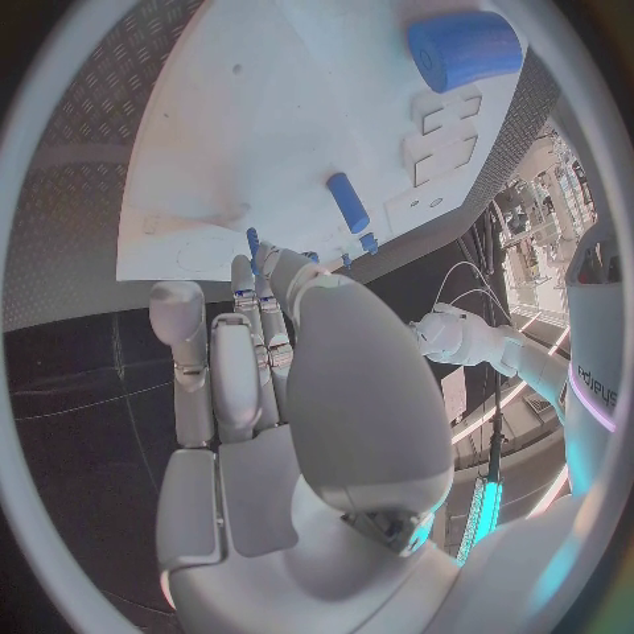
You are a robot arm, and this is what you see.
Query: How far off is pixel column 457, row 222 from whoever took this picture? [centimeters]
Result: 35.3 centimeters
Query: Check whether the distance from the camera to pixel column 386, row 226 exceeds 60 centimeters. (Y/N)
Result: N
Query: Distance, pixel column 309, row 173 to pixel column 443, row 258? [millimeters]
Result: 780 millimeters
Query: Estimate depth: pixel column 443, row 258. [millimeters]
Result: 635 millimeters
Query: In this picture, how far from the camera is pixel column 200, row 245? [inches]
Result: 5.8 inches
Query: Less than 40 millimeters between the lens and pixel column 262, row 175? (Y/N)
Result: N
